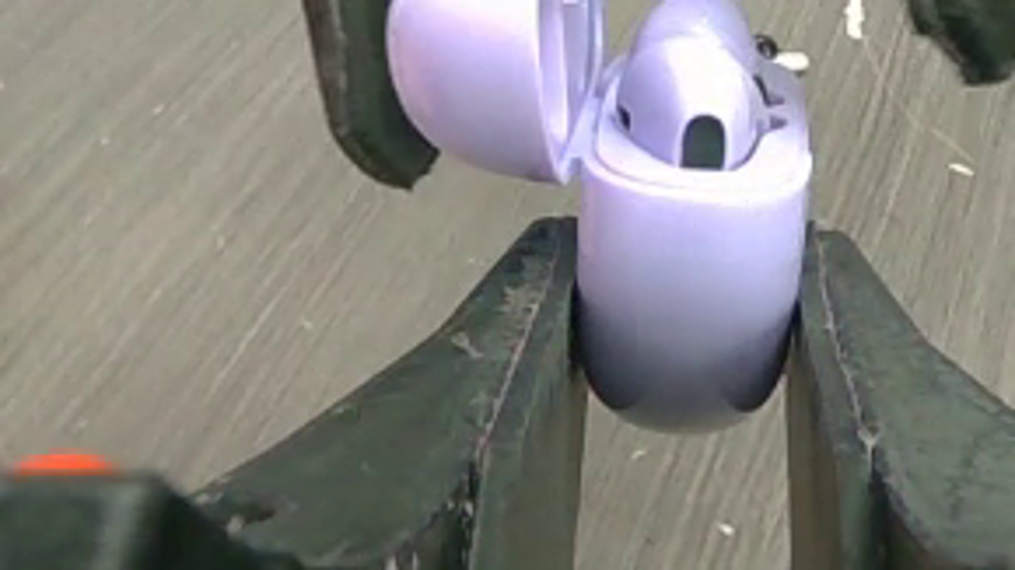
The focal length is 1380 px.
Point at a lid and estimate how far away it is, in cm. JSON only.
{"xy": [495, 19], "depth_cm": 11.5}
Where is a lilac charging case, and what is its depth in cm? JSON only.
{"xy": [680, 141], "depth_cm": 11.5}
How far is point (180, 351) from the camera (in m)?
0.40
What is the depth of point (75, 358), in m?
0.40
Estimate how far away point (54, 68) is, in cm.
50.2
